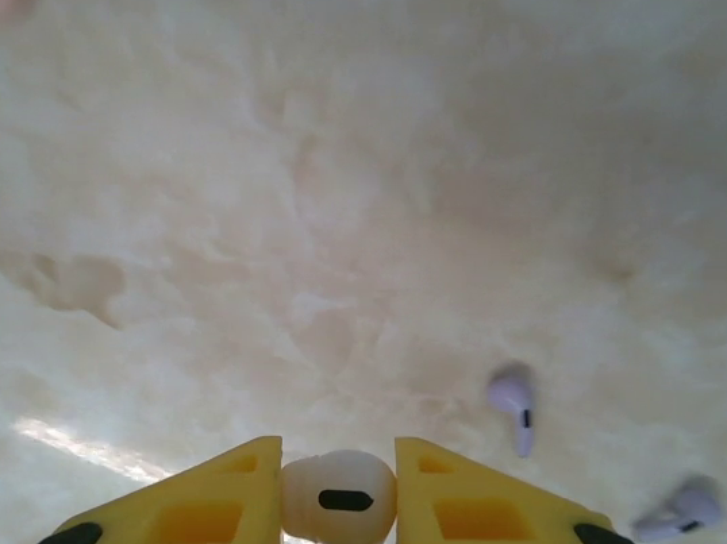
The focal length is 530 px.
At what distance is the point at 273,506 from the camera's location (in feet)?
0.227

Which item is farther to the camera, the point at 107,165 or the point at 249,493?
the point at 107,165

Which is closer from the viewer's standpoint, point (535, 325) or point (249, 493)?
point (249, 493)

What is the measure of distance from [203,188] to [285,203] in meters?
0.034

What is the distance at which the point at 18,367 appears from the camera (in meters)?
0.214

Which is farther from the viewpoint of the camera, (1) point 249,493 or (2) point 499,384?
(2) point 499,384

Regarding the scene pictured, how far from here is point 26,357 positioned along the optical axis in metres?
0.214

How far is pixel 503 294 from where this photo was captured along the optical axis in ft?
0.704

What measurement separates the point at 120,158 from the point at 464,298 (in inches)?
5.93

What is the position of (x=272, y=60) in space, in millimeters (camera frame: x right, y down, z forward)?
(-37, -85, 211)

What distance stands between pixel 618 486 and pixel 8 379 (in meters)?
0.254

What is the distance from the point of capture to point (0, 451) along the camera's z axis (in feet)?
0.707

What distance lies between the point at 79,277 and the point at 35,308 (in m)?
0.023

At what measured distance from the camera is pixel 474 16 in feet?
0.690

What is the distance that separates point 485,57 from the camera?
21.1 centimetres

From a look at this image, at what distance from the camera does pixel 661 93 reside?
212 millimetres

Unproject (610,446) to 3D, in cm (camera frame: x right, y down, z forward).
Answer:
(9.8, 7.0, 21.7)

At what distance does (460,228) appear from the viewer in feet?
0.701

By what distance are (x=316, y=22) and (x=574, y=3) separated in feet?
0.334

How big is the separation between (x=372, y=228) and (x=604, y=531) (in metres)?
0.159

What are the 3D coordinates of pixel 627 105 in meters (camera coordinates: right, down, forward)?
(0.104, -0.065, 0.212)
